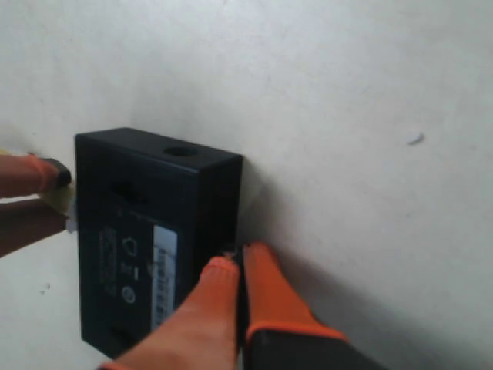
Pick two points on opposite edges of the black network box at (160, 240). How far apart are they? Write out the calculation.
True span ~ 5.4 cm
Endpoints: (78, 243), (234, 239)
Apparent span = sqrt((234 - 78)**2 + (243 - 239)**2) = 156 px
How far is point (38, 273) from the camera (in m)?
0.20
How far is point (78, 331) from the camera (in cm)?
19.1
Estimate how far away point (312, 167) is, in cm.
10.5
